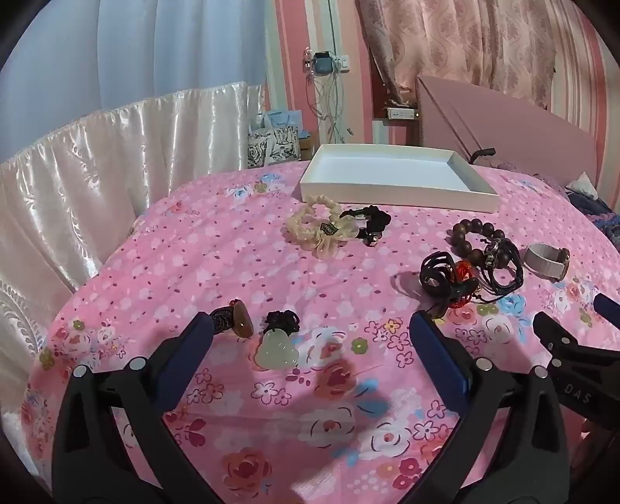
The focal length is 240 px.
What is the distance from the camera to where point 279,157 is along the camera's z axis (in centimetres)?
83.6

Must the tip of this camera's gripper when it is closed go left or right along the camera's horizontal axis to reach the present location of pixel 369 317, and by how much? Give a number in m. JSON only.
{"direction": "right", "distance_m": 0.051}

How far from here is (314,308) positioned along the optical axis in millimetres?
207

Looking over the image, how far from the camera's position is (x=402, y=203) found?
0.331 m

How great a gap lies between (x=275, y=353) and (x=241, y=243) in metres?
0.161

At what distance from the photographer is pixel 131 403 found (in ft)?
0.139

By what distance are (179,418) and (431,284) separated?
0.245m

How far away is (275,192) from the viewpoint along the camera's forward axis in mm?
404

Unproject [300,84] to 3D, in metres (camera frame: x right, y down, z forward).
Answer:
(-0.045, -0.826, 1.013)

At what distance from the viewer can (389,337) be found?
0.174m

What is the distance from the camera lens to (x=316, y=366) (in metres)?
0.162

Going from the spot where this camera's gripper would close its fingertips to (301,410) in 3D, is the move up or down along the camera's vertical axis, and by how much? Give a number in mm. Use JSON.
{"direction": "down", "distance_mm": 75}

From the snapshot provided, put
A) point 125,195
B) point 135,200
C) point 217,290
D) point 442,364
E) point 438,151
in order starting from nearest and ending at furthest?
1. point 442,364
2. point 217,290
3. point 125,195
4. point 135,200
5. point 438,151

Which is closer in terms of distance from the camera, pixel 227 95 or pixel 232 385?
pixel 232 385

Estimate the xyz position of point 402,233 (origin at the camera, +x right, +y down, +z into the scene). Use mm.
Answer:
(117, -18, 286)

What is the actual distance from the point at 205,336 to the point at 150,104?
19.00 inches

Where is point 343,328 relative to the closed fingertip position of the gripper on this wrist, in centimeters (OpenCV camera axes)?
(2.8, 3.2, 5.7)

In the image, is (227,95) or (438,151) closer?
(438,151)

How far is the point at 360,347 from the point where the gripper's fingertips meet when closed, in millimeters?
72

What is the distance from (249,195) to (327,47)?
104.0cm

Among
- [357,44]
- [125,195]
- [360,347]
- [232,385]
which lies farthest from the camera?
[357,44]

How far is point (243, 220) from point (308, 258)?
12.9 centimetres

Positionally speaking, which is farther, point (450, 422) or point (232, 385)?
point (232, 385)

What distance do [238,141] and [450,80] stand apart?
3.641 ft

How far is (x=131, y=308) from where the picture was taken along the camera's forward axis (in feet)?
0.691

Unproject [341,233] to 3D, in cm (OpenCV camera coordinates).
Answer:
(3.5, -1.5, 26.9)

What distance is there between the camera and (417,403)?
126mm
